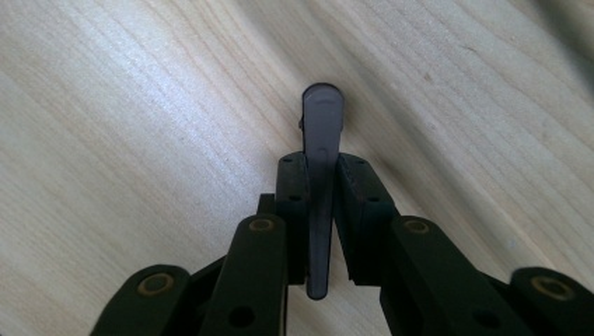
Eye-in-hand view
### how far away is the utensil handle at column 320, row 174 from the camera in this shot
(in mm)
91 mm

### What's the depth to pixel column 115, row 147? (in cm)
11.0 cm

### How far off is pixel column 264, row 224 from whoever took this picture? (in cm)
7.1 cm

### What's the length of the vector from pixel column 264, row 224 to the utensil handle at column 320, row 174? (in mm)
27 mm

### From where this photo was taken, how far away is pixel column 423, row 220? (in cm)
7.2 cm

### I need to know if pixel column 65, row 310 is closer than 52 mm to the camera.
nope

